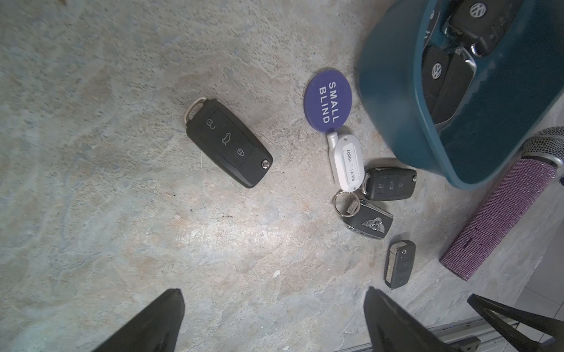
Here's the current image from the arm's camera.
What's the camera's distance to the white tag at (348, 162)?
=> 18.3 cm
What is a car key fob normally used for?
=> It is used to lock, unlock and start a car.
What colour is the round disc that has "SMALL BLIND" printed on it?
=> Purple-blue
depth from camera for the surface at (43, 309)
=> 14.0 cm
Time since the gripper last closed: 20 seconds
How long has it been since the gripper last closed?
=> It has been 20 seconds since the gripper last closed.
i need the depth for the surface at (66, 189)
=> 12.6 cm
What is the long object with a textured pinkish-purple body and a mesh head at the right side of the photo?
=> A microphone
